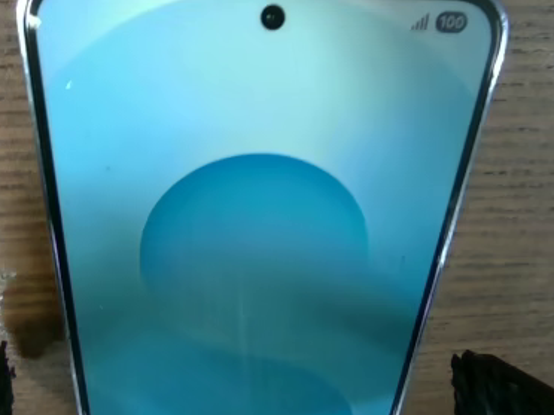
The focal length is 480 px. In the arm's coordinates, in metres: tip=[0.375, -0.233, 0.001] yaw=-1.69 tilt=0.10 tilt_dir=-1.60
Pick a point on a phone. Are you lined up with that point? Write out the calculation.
Phone: pixel (261, 103)
Spot straight below the gripper: (237, 366)
Gap right in the picture ≈ 0.004 m
Gap up in the picture ≈ 0.054 m
Picture right, in the arm's axes = (cos(yaw), sin(yaw)) = (cos(-1.69), sin(-1.69)) = (-0.119, -0.993)
Picture up, in the arm's axes = (-sin(yaw), cos(yaw)) = (0.993, -0.119)
Move = gap right · picture right + gap up · picture up = 0.004 · (-0.119, -0.993) + 0.054 · (0.993, -0.119) = (0.053, -0.010) m
Goal = tip + move = (0.375, -0.233) + (0.053, -0.010) = (0.428, -0.243) m
Distance to move = √(0.053² + (-0.010)²) = 0.054 m
Lined up (within 0.02 m)? 0.054 ≥ 0.02, so no
